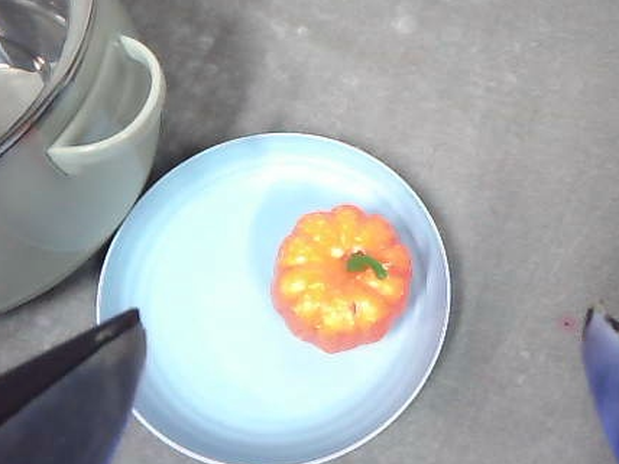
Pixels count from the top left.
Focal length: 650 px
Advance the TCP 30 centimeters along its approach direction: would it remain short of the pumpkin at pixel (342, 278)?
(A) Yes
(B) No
B
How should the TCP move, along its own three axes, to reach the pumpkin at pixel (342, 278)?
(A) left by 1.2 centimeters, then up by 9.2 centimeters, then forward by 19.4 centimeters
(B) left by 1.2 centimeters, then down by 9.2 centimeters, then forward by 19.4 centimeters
B
